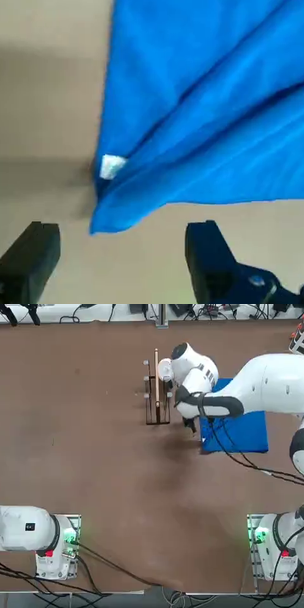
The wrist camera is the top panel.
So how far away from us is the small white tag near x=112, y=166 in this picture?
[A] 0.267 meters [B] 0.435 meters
[A]
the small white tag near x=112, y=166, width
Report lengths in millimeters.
19 millimeters
